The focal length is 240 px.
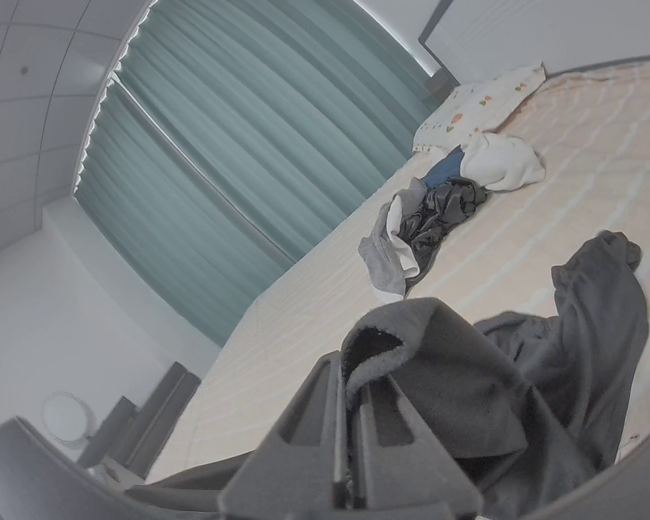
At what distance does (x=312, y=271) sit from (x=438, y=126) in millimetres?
837

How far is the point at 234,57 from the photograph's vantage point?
51.19 inches

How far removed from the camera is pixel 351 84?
1326mm

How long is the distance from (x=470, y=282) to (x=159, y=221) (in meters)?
2.562

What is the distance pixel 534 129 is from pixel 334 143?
131.9 cm

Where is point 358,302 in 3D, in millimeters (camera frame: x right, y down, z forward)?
(81, 105, 576)

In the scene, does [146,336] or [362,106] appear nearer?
[362,106]

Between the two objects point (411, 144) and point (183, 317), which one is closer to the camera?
point (411, 144)

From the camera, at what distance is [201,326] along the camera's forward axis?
2.649 m

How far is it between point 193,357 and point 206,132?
230.8 cm

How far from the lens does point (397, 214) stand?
0.466 meters

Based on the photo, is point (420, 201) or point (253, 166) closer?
point (420, 201)

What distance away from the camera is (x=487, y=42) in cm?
51.2

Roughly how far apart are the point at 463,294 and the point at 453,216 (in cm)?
18.6

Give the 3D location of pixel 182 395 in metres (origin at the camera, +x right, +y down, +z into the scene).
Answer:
(-1.478, 1.433, 2.133)

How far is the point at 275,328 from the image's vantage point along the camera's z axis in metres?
0.928

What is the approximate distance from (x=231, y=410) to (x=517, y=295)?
0.804m

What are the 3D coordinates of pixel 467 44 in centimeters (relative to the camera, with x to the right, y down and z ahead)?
(56.2, -83.9, 61.1)

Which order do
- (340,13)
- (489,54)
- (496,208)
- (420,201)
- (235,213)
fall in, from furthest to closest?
(235,213), (340,13), (489,54), (420,201), (496,208)

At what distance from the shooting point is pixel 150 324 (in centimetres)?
227.3

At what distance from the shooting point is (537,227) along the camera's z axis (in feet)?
0.905

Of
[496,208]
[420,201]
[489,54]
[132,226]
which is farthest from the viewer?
[132,226]

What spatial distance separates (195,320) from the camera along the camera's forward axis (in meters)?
2.619
